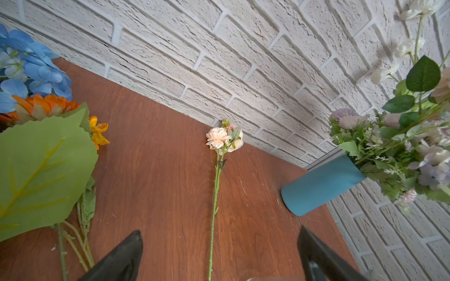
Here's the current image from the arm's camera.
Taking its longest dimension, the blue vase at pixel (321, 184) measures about 0.211 meters.
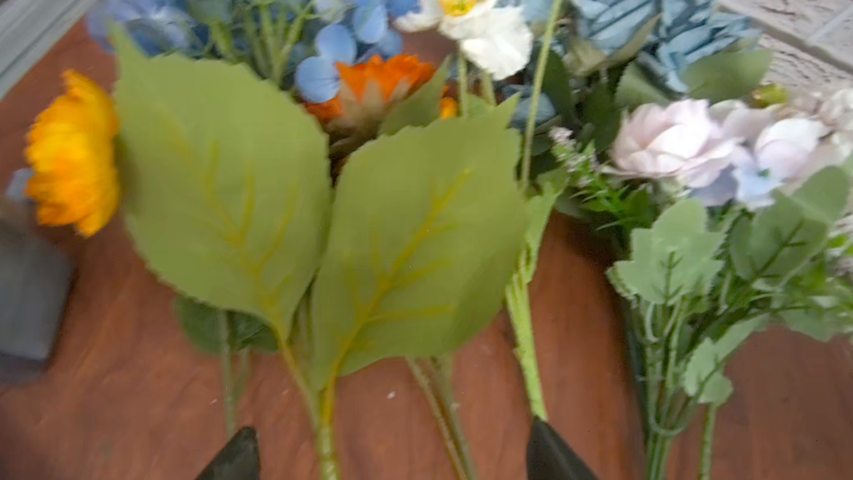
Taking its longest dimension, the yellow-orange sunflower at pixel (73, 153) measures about 0.062 meters.
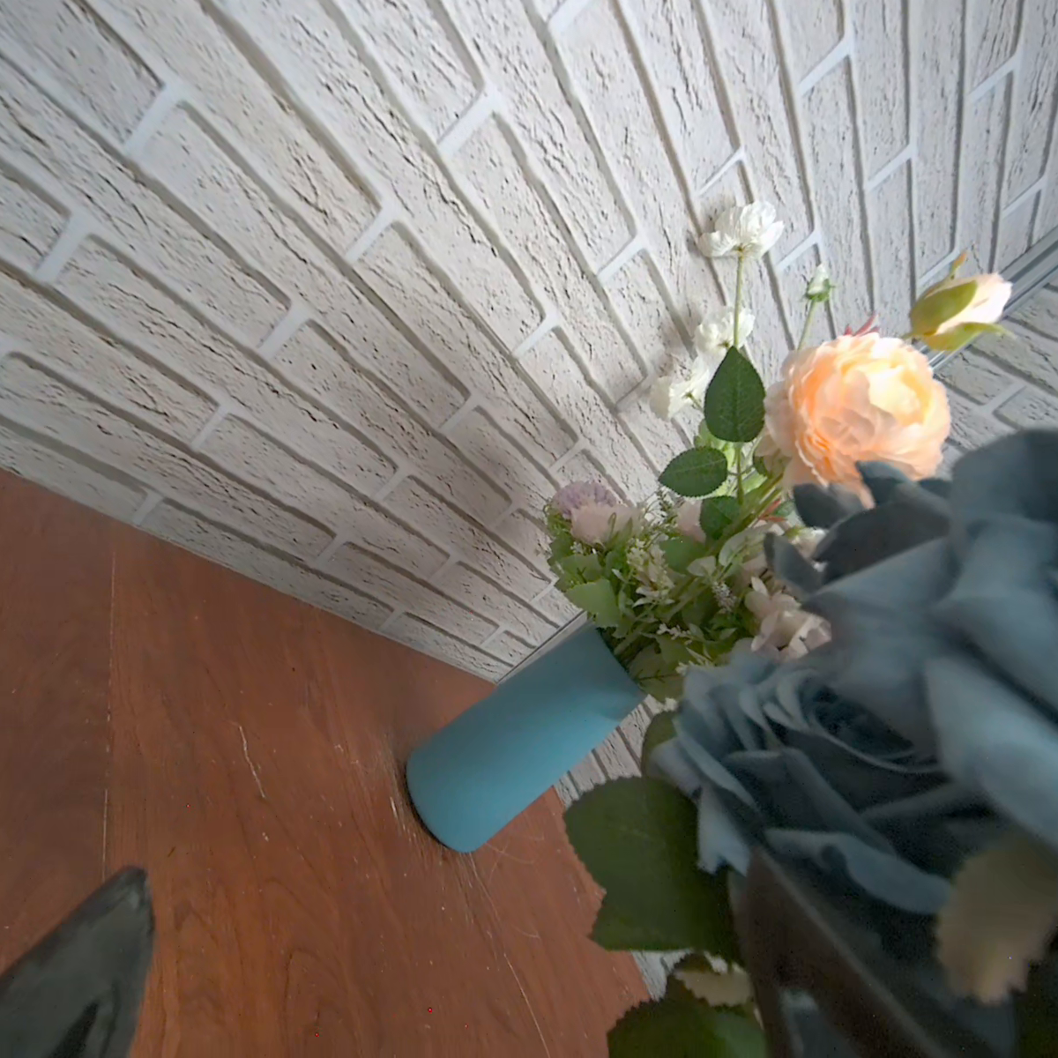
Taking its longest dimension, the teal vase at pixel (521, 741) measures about 0.211 meters.
